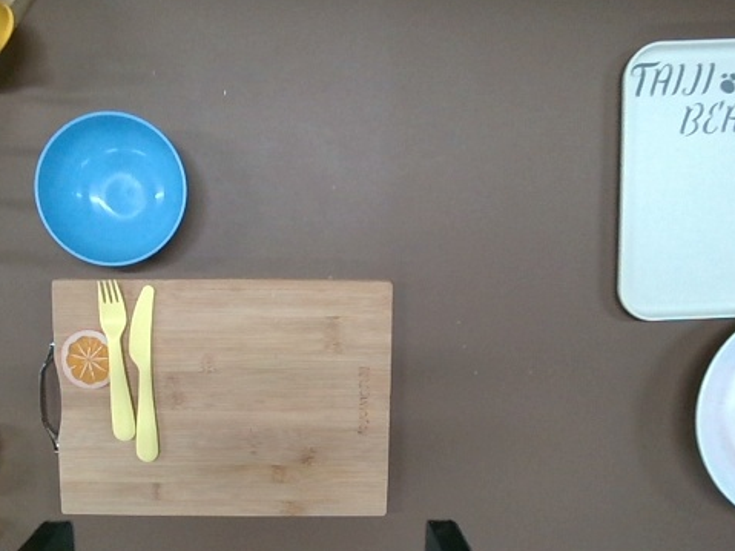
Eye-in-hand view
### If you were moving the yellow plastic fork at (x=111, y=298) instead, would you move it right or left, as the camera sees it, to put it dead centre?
Right.

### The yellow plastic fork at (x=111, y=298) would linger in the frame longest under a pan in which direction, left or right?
Left.

